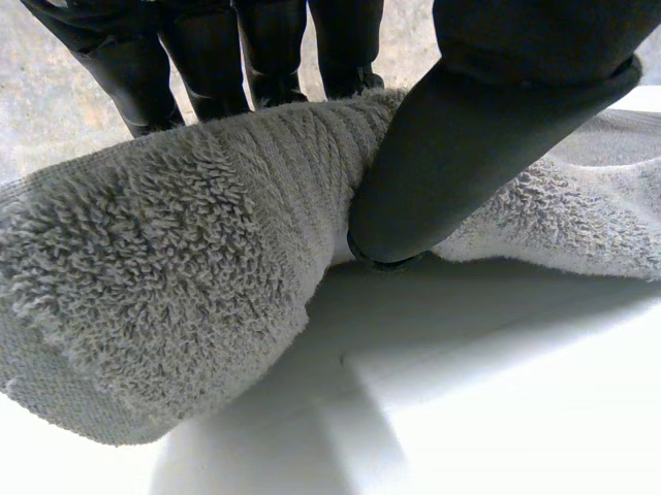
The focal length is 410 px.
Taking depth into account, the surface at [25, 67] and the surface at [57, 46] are 5.0 centimeters apart.
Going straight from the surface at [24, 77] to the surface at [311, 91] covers 40.6 centimeters.
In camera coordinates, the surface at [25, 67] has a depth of 53.8 centimeters.
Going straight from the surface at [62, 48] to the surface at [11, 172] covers 18.8 centimeters.
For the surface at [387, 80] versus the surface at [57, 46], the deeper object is the surface at [387, 80].
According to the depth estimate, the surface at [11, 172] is 57.1 centimeters from the camera.
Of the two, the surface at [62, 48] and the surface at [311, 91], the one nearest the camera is the surface at [62, 48].
